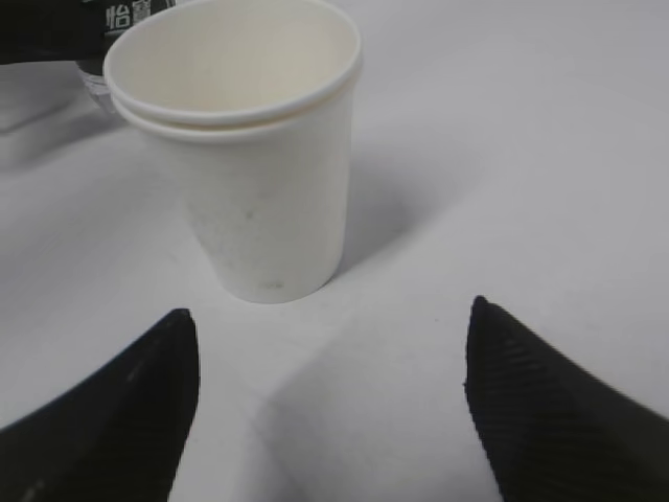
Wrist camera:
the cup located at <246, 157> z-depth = 0.129 m.
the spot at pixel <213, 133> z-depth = 0.122 m.
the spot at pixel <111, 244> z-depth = 0.224 m.
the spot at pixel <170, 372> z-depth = 0.101 m.
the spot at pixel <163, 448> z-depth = 0.098 m.
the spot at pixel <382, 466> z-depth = 0.150 m.
